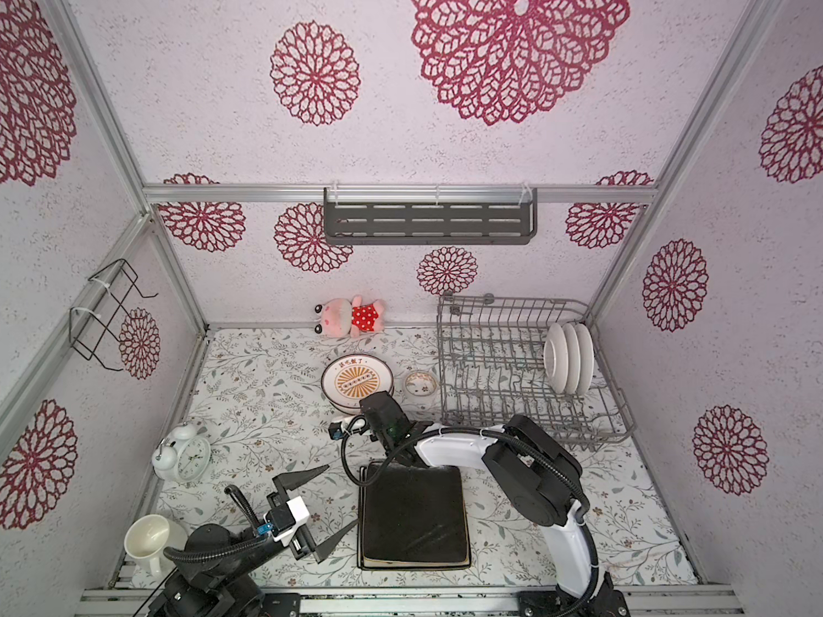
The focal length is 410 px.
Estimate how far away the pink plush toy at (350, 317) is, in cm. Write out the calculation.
Endpoints: (316, 317), (384, 317)
Physical span: about 19.7 cm
Span in pixels = 384 - 316 = 68 px
Distance = focal length * physical span / span in pixels = 410 * 19.7 / 68 = 118.8 cm
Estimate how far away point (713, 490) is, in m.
0.83
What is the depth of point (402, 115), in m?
0.84
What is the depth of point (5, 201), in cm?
61.9
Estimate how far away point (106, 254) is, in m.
0.85
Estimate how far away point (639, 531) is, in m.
0.85
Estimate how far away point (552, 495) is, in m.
0.53
